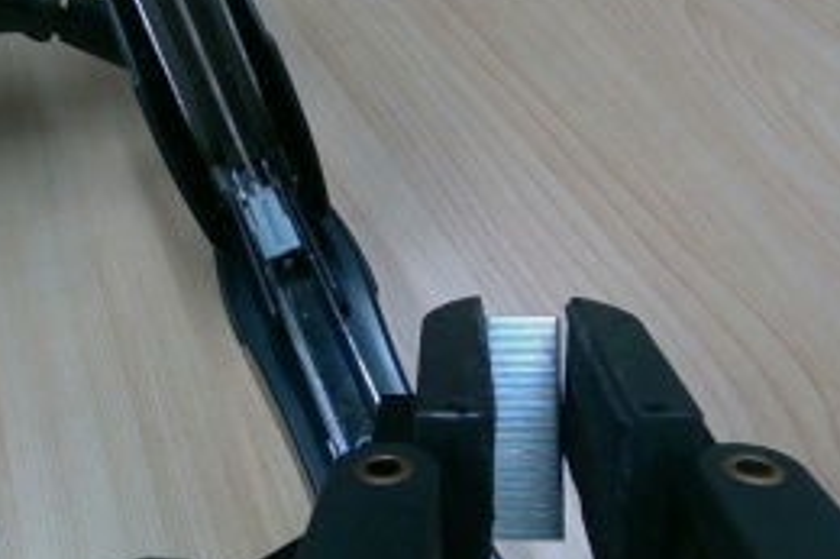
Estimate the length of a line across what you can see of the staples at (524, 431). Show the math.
Actual size: about 3.2 cm
Edge pixels: (522, 317), (527, 537)
Apparent size = sqrt((527 - 522)^2 + (537 - 317)^2) = 220 px
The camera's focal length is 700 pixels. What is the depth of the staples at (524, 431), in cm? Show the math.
Depth = focal length * actual size / apparent size = 700 * 3.2 / 220 = 10.2 cm
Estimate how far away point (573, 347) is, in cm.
9.6
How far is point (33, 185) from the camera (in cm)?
31.0
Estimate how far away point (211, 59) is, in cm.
22.8
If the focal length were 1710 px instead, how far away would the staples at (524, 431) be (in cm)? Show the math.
Depth = focal length * actual size / apparent size = 1710 * 3.2 / 220 = 24.9 cm
